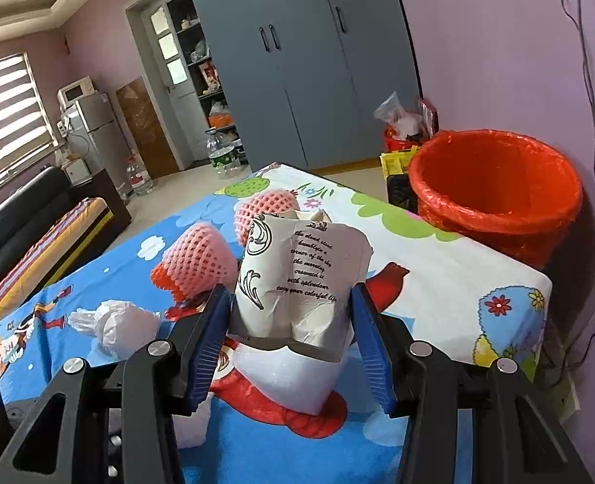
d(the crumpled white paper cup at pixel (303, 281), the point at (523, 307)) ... 22.6 cm
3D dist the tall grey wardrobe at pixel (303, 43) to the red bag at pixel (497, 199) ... 149.5 cm
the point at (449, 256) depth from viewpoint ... 28.7 cm
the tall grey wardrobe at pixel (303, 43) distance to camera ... 145.0 cm
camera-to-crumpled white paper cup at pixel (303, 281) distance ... 11.2 cm
